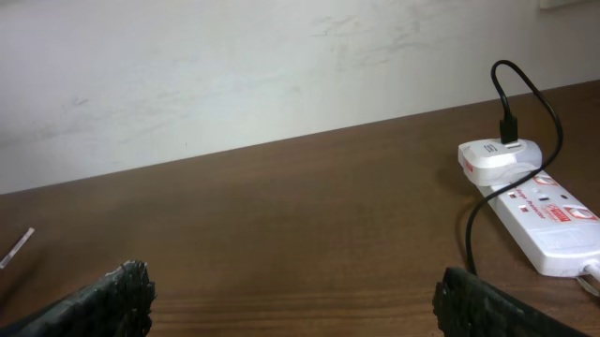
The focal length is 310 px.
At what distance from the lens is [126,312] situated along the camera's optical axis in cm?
8.2

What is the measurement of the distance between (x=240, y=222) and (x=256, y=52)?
1.045 feet

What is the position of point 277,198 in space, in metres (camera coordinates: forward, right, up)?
(0.454, -0.029, -0.047)

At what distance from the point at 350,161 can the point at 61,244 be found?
48.9 cm

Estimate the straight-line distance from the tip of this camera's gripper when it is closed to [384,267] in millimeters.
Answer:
233

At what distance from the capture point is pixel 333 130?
62.1 cm

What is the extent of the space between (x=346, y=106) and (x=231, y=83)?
0.751ft

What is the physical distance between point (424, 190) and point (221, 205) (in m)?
0.296

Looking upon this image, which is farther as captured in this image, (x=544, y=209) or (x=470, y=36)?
(x=470, y=36)

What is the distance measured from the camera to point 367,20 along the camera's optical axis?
519mm

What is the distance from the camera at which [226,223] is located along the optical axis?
431 mm

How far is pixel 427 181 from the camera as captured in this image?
0.404 metres

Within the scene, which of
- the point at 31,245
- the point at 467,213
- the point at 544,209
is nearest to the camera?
the point at 544,209

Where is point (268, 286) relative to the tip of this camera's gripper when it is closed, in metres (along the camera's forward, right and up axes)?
(0.220, -0.030, -0.089)

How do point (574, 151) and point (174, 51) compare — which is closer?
point (574, 151)

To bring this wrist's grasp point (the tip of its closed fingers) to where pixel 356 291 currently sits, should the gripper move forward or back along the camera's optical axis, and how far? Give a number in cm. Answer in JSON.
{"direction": "forward", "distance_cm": 19.0}

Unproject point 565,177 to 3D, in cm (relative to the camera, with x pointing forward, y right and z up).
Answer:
(34.7, 30.9, -1.1)

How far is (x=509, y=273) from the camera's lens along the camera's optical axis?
0.264 meters

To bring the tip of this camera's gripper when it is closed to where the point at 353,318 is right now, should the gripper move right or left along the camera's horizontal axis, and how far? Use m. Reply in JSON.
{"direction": "right", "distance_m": 0.049}

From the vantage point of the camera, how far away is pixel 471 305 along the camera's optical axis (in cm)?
7.8

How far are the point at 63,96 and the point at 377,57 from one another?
25.28 inches

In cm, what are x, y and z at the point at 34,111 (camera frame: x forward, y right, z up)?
(65.3, -57.0, 12.1)

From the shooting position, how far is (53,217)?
0.585m

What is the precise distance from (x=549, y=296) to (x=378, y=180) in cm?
22.8

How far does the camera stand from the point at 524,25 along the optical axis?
0.503 meters

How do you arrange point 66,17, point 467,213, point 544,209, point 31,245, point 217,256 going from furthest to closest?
point 66,17
point 31,245
point 217,256
point 467,213
point 544,209

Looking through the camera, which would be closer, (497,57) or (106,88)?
(497,57)
